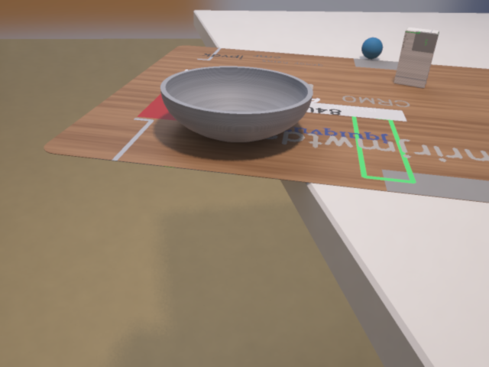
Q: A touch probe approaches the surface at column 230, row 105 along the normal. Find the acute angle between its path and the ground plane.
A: 58°
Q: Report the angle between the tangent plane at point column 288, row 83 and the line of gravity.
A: 10°
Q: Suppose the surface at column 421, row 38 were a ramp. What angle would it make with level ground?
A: 90°
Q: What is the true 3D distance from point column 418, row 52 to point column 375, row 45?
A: 4.0 inches
